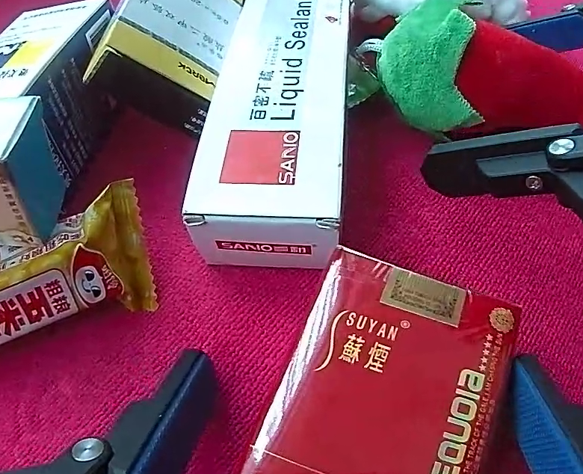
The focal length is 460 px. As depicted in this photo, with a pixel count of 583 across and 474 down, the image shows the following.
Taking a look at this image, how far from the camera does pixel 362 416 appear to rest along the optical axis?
0.300 feet

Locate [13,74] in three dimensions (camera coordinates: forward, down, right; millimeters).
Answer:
(135, -57, -101)

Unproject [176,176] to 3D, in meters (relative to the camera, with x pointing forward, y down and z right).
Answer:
(0.172, -0.023, -0.044)

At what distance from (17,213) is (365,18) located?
180 millimetres

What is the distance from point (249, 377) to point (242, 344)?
0.035ft

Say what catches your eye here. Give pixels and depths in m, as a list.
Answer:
- yellow snack packet (28, 289): 0.116 m
- red cigarette pack (371, 446): 0.088 m

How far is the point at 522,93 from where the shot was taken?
150mm

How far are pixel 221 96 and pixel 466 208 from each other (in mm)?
92

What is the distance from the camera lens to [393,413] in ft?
0.300

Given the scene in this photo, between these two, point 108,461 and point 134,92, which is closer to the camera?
point 108,461

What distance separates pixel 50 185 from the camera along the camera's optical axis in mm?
121

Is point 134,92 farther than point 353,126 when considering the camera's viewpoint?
No

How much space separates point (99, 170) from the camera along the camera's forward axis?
176 millimetres

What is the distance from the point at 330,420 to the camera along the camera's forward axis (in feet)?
0.299

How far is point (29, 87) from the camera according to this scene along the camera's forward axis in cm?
13.1

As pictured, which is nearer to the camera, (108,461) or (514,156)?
(108,461)

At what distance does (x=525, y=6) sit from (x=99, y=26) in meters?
0.213

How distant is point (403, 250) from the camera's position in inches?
5.76
